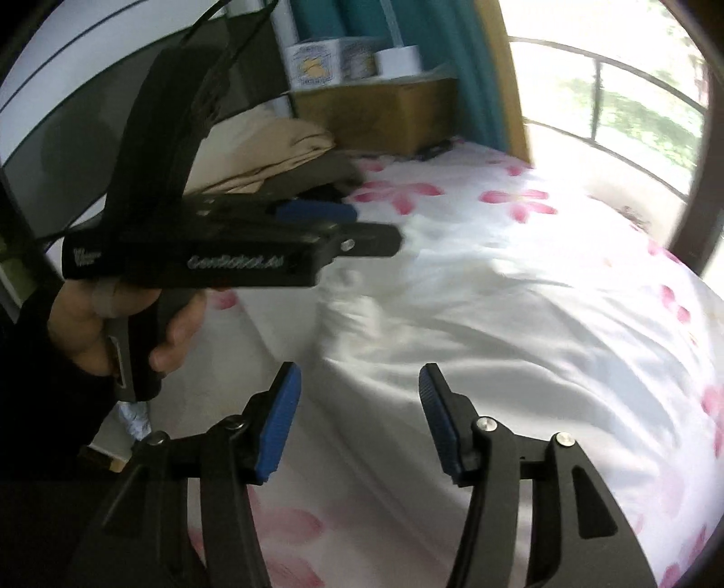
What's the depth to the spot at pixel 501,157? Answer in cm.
Somewhere near 37.4 cm.

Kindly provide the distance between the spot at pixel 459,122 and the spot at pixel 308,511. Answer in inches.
The distance is about 22.8 in.

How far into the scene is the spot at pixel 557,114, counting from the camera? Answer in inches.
About 44.2 in.

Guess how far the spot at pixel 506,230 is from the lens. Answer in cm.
Estimated at 26.3 cm.

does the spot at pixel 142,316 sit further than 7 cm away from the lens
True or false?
true

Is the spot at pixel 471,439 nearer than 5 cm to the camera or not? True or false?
false

